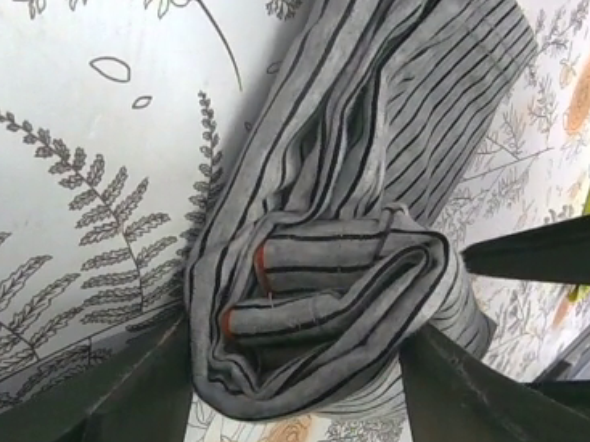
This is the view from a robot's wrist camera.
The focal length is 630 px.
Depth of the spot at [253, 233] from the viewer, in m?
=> 0.143
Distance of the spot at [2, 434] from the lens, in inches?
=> 3.0
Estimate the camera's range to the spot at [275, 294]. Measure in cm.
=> 14.6
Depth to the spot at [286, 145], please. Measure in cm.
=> 14.3
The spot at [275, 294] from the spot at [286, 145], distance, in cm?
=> 3.4
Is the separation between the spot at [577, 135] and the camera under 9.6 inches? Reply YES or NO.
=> NO.
